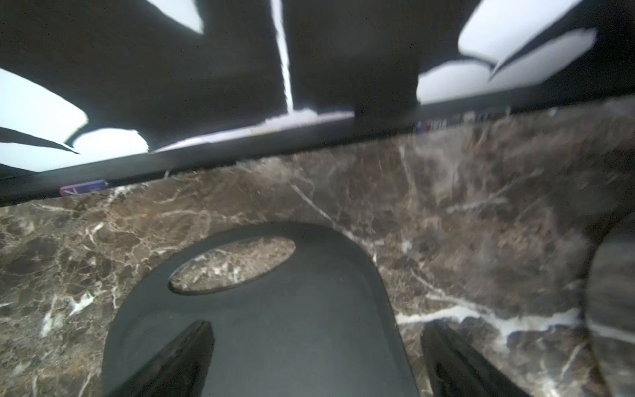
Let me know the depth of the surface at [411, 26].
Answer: It's about 14.3cm away.
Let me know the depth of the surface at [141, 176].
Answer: It's about 18.5cm away.
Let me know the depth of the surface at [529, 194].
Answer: It's about 16.8cm away.
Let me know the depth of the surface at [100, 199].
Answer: It's about 18.2cm away.
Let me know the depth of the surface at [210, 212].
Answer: It's about 17.6cm away.
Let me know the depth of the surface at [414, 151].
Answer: It's about 18.0cm away.
